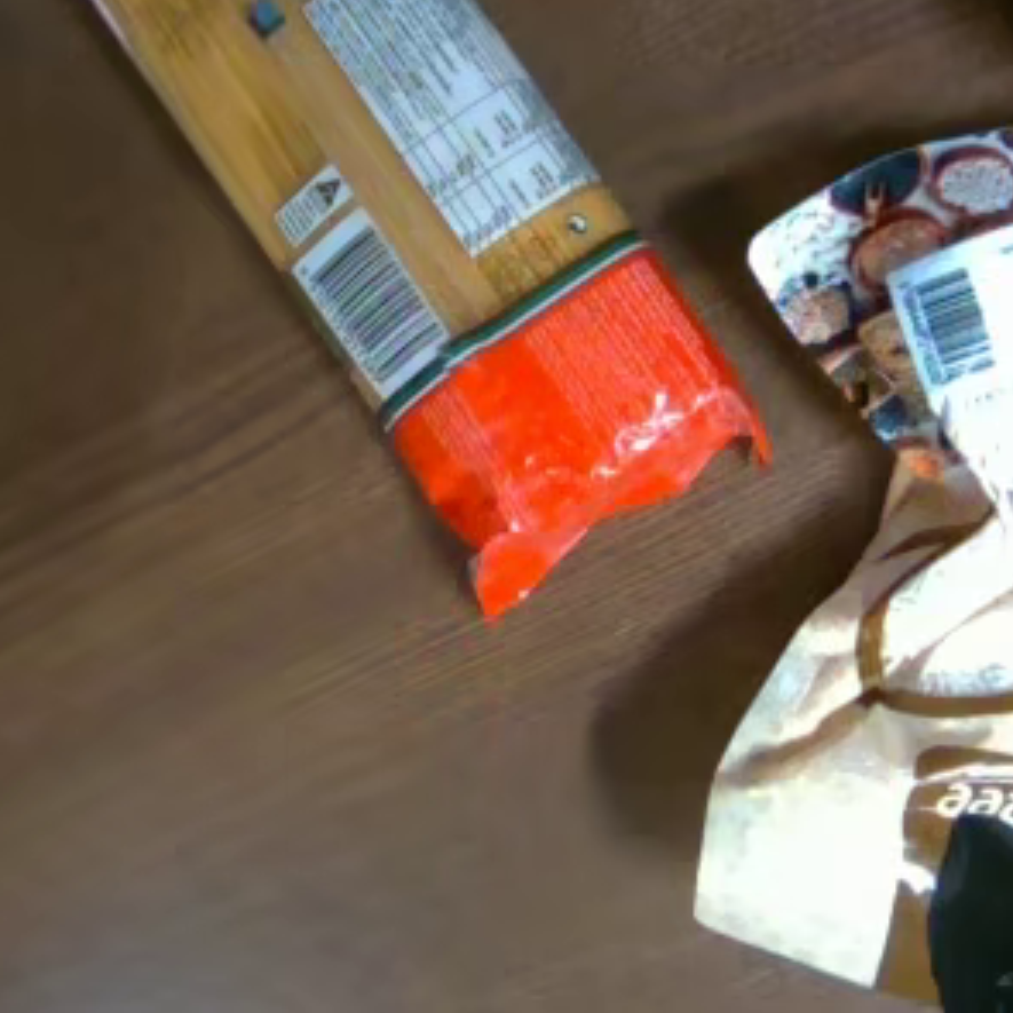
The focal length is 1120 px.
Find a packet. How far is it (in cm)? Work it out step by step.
Pixel: (437, 221)
Edges: (254, 231), (513, 62)
Size in the image = sqrt((513 - 254)^2 + (231 - 62)^2) = 309 px
Actual size: about 8.1 cm
Depth = focal length * actual size / size in the image = 1120 * 8.1 / 309 = 29.4 cm
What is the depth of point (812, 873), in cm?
26.8
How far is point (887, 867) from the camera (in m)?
0.264
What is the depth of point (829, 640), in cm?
27.2
